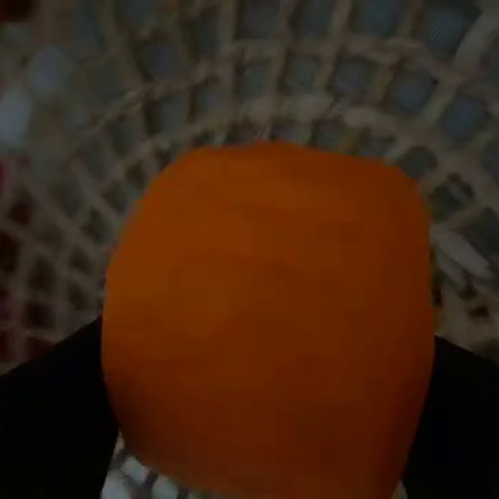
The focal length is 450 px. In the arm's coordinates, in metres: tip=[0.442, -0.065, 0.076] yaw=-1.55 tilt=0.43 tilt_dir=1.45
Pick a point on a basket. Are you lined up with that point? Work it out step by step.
Basket: at (489, 90)
Where the gripper would land: (253, 332)
Offset right in the picture ≈ 0.050 m
Offset up in the picture ≈ 0.058 m
Picture right, in the arm's axes = (cos(yaw), sin(yaw)) = (cos(-1.55), sin(-1.55)) = (0.021, -1.000)
Picture up, in the arm's axes = (-sin(yaw), cos(yaw)) = (1.000, 0.021)
Move = offset right × picture right + offset up × picture up = 0.050 × (0.021, -1.000) + 0.058 × (1.000, 0.021) = (0.059, -0.049) m
Goal = tip + move = (0.442, -0.065) + (0.059, -0.049) = (0.501, -0.114) m
Distance to move = √(0.059² + (-0.049)²) = 0.077 m
Lined up (within 0.02 m)? 0.077 ≥ 0.02, so no
